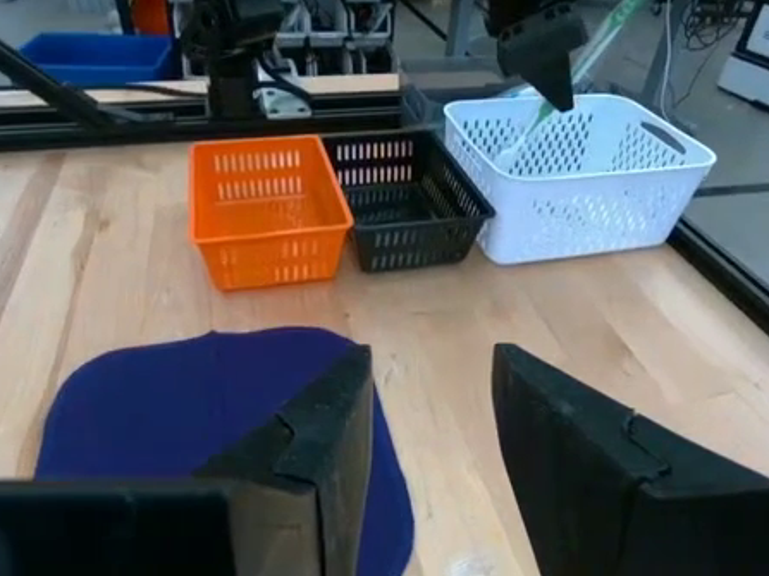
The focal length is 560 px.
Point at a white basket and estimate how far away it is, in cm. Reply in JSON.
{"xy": [589, 193], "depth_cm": 41.5}
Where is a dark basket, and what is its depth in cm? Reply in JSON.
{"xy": [391, 155], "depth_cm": 52.6}
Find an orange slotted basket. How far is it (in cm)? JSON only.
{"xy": [272, 219], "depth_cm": 49.4}
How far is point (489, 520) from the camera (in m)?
0.283
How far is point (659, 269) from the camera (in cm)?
46.1
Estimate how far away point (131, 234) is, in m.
0.462
